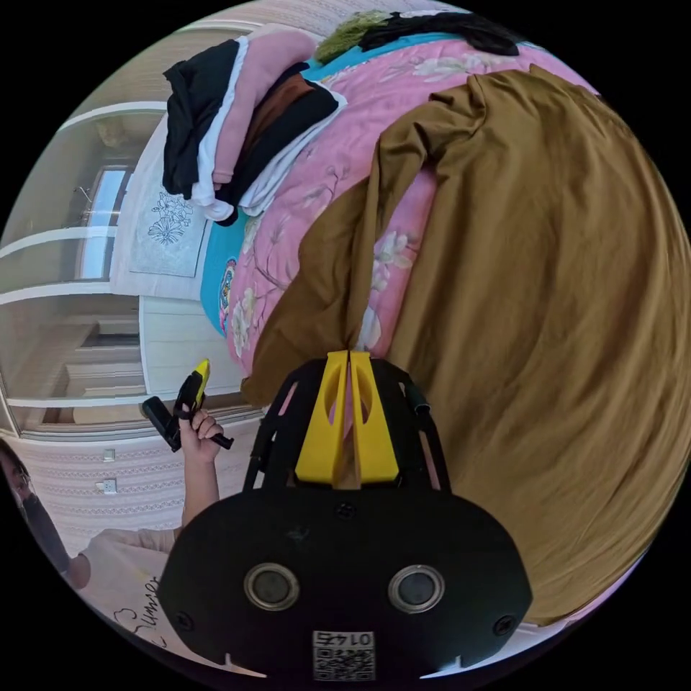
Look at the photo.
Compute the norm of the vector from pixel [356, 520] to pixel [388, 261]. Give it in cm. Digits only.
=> 16.9
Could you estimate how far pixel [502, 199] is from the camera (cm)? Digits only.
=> 8.7
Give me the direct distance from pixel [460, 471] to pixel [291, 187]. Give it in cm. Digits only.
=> 42.7
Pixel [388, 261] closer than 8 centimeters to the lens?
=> No
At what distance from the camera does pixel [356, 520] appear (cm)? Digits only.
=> 4.2
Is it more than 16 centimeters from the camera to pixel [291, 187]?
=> Yes
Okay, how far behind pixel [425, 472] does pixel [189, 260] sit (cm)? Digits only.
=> 62.9
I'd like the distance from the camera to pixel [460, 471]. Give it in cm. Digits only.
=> 12.3
